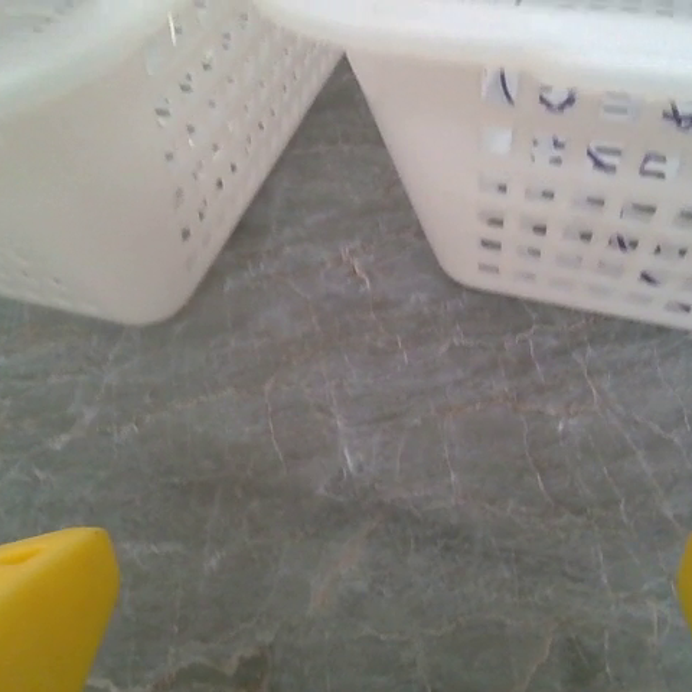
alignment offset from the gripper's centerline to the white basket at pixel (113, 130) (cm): 5.6 left, 6.2 up
